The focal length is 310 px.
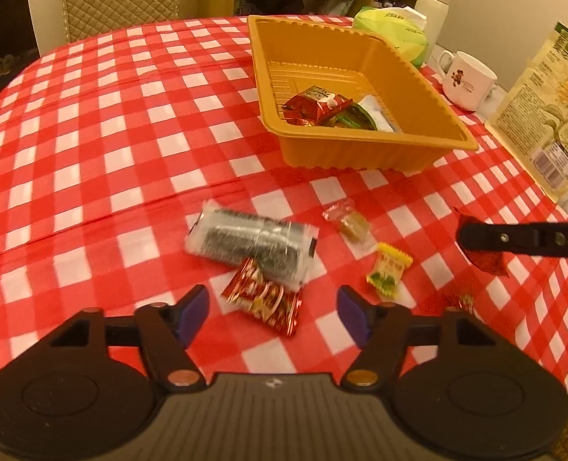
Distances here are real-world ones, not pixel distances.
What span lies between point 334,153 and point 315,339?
0.514 ft

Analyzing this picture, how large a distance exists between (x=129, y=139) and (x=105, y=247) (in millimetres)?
124

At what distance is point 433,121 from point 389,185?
0.334 feet

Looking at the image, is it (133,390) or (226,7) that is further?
(226,7)

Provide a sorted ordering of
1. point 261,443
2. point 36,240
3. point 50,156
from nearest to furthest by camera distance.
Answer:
point 261,443, point 36,240, point 50,156

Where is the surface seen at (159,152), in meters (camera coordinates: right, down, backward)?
(-0.117, -0.073, -0.264)

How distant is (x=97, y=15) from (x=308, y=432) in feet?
3.89

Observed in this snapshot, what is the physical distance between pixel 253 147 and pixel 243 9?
1.14 m

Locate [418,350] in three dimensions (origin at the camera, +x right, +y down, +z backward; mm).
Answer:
(101, 91, -200)

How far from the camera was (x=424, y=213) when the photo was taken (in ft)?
0.92

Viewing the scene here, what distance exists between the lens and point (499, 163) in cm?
36.8

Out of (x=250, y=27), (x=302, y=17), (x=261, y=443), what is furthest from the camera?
(x=302, y=17)

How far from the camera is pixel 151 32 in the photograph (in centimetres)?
41.0

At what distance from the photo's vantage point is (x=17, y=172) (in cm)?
22.0

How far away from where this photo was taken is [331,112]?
0.979ft

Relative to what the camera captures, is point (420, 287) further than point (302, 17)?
No

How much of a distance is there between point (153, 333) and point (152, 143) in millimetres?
239

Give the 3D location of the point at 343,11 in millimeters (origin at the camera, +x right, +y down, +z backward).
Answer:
(268, -941, -1046)

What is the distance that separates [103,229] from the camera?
20.9 cm

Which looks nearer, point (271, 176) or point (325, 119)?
point (271, 176)

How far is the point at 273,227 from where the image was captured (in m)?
0.21

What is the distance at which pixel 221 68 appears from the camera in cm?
36.3

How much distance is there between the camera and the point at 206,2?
93.6 cm
